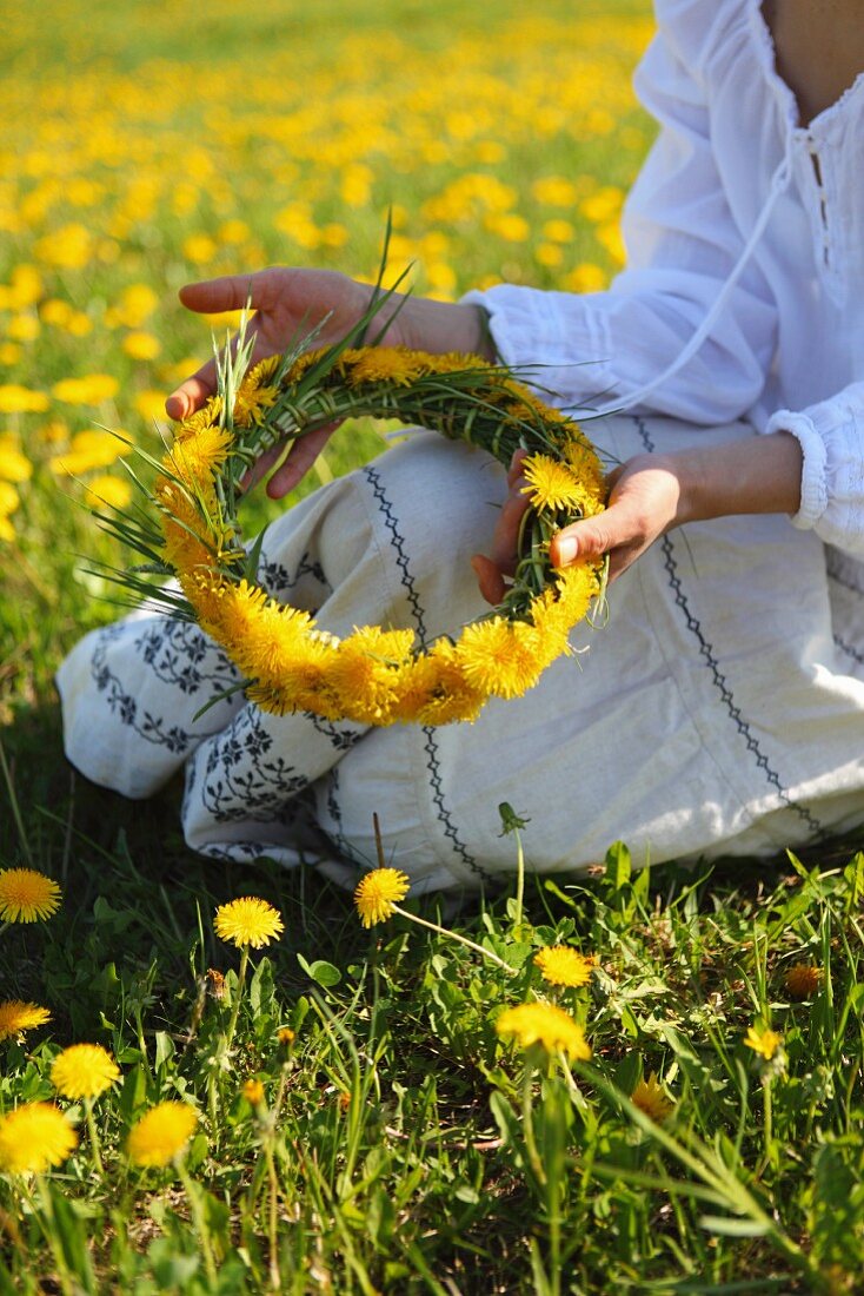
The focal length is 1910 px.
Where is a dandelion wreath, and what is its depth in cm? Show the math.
Location: (374, 649)
Endpoints: (161, 470), (596, 595)
Apparent size = sqrt((596 - 161)^2 + (595 - 470)^2) = 453 px
Physical size ≈ 24.6 cm
Depth = focal length * physical size / apparent size = 1910 * 24.6 / 453 = 103.7 cm
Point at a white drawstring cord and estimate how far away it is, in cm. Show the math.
Location: (720, 298)
Endpoints: (617, 412), (790, 132)
Apparent size = sqrt((790 - 617)^2 + (412 - 132)^2) = 329 px
Physical size ≈ 20.6 cm
Depth = focal length * physical size / apparent size = 1910 * 20.6 / 329 = 119.6 cm
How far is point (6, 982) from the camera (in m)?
1.136
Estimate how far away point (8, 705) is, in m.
1.403
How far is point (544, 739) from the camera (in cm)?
114.6
